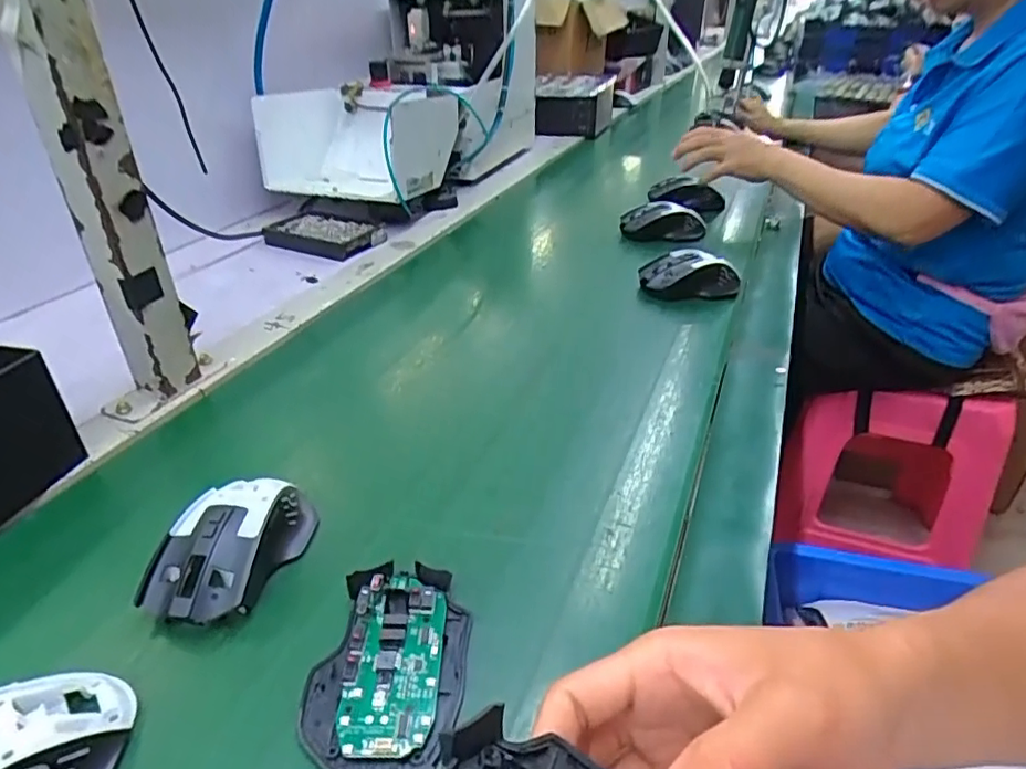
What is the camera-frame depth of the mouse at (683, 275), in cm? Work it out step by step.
Edges: (638, 276), (738, 273)
Actual size parallel to the image plane ≈ 11.0 cm
Size in pixels = √((738 − 638)² + (276 − 273)²) = 100 px
Focal length ≈ 640 px
Distance from the camera = focal length × actual size / size in pixels = 640 × 11.0 / 100 = 70.4 cm
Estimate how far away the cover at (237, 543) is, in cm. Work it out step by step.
Edges: (289, 482), (160, 619)
Actual size parallel to the image plane ≈ 11.1 cm
Size in pixels = √((289 − 160)² + (619 − 482)²) = 188 px
Distance from the camera = focal length × actual size / size in pixels = 640 × 11.1 / 188 = 37.8 cm
